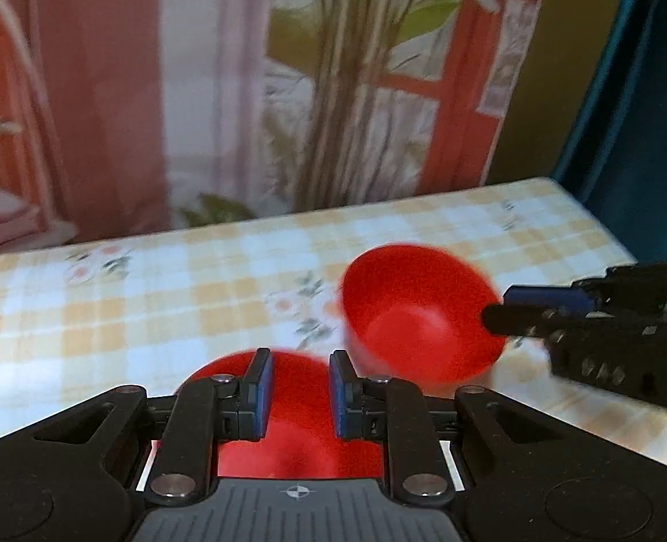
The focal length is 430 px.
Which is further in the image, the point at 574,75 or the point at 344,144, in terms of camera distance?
the point at 574,75

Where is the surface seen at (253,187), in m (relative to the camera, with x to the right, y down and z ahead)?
(-0.088, -0.092, 0.463)

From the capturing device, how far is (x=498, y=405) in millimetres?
88

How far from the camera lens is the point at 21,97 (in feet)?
0.944

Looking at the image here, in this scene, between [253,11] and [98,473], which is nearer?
[98,473]

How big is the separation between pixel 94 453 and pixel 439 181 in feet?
1.685

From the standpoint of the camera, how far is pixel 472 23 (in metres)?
0.383

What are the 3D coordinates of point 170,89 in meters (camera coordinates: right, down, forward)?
(-0.148, -0.167, 0.347)

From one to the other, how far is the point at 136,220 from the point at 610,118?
70.9cm

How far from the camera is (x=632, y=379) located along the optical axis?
134 mm

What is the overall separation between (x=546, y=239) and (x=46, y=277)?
513 mm

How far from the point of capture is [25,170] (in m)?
0.342

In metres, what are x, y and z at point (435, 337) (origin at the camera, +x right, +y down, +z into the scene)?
(0.080, 0.052, 0.326)

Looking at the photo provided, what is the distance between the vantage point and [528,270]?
15.96 inches

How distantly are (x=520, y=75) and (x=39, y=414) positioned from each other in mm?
610

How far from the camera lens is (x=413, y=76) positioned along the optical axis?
413mm

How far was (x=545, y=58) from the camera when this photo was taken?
0.487m

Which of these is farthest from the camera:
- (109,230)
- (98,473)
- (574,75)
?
(574,75)

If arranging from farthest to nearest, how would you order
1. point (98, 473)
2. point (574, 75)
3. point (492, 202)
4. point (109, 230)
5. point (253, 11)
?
point (574, 75), point (492, 202), point (109, 230), point (253, 11), point (98, 473)

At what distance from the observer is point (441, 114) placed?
0.456m

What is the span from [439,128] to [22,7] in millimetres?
448

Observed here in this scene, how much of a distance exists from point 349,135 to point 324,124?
32 millimetres

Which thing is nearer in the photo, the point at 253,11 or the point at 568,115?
the point at 253,11
